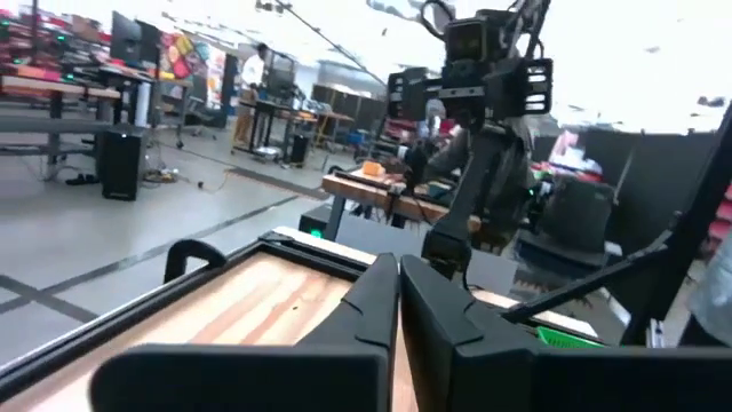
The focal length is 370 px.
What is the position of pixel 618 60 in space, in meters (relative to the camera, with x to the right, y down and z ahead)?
(3.016, -1.797, 4.425)

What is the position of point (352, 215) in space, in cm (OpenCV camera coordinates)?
(-7.3, 3.2, 176.4)

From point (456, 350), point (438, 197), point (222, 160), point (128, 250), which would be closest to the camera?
point (456, 350)

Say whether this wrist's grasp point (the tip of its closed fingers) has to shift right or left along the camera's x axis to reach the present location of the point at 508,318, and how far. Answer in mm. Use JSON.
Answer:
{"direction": "right", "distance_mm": 252}

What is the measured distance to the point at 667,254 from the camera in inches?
23.81

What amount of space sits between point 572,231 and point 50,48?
15.068 feet

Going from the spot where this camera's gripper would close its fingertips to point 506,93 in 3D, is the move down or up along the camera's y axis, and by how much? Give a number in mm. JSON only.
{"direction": "up", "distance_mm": 137}

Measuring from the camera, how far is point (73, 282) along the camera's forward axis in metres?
1.92

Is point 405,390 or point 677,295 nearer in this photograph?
point 405,390

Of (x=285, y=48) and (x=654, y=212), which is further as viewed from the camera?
(x=285, y=48)

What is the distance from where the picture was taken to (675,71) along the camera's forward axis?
425.6 centimetres

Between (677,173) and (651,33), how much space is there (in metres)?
2.26

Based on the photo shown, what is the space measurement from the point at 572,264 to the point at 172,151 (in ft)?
16.52

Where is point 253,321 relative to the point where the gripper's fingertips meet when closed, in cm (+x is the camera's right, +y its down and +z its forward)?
(-17.7, 14.3, 42.6)

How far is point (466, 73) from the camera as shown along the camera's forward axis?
1.384 feet

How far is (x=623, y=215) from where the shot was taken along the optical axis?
3.43 metres

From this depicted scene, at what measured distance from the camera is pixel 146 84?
4001mm

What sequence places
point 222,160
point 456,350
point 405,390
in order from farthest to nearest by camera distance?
point 222,160 > point 405,390 > point 456,350

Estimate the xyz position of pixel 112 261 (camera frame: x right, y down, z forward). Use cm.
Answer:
(-154.0, 31.6, 221.3)

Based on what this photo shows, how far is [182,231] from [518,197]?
241.6 centimetres

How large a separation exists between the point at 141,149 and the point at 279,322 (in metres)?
3.25

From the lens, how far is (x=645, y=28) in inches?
167.89

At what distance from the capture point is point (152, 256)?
2374 millimetres

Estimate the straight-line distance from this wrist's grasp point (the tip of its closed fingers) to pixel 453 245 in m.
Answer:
0.60

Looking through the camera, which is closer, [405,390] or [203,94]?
[405,390]

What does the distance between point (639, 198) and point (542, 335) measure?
3463 mm

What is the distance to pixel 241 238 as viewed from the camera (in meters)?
3.01
